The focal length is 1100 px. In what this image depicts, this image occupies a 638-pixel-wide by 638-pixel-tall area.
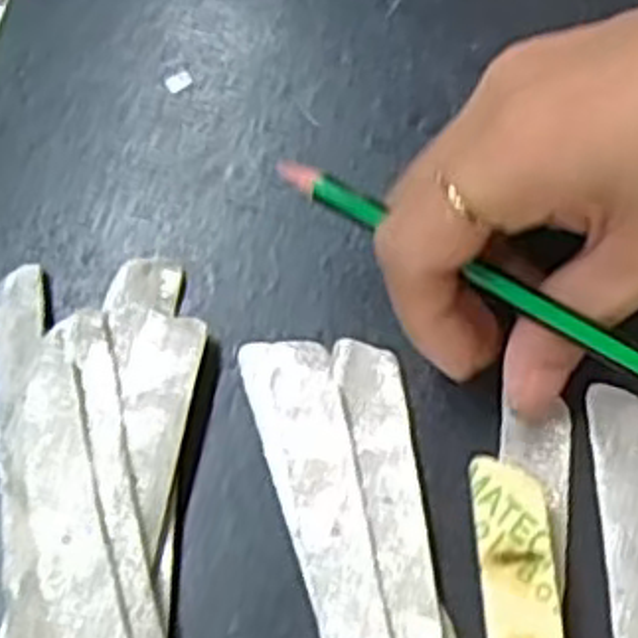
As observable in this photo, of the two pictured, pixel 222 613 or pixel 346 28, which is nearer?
pixel 222 613

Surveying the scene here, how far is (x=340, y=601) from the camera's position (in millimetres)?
287

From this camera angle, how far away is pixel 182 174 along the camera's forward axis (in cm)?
32.9

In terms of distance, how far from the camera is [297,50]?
33.9 cm

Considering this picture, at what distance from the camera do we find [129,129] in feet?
1.092

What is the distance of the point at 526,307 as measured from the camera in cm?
26.9

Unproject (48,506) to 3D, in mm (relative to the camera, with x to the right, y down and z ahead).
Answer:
(-69, 47, 283)

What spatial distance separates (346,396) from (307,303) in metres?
0.030

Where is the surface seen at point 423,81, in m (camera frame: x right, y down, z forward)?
(0.032, -0.073, 0.335)

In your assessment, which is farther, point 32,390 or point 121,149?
point 121,149

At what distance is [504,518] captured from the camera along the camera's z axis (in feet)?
0.910

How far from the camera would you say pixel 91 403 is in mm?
292

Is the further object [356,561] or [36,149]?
[36,149]

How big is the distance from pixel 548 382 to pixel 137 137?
14.3cm

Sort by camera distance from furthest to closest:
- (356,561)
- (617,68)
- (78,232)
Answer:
(78,232), (356,561), (617,68)

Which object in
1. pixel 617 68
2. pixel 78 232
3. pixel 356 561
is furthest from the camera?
pixel 78 232

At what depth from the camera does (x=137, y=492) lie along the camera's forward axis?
0.289m

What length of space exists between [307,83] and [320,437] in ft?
0.363

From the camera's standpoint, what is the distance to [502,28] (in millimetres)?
338

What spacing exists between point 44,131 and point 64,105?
0.034 ft

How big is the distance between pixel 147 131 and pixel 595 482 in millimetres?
165

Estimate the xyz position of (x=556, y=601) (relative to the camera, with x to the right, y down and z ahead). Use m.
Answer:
(0.057, 0.068, 0.270)

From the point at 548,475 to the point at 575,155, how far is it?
9.7cm
